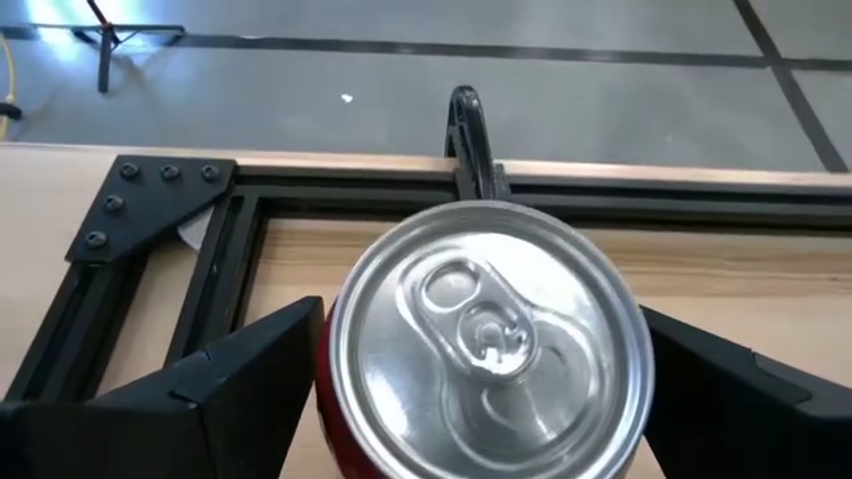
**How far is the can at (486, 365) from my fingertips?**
35 mm

